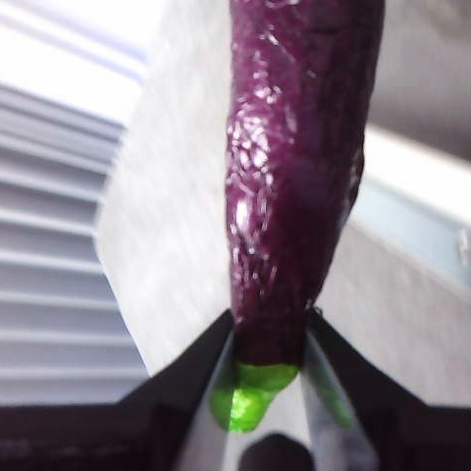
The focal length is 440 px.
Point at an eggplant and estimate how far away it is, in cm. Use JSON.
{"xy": [305, 54], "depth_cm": 8.9}
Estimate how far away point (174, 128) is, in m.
0.524
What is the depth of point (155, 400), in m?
0.079
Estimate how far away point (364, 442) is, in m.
0.078
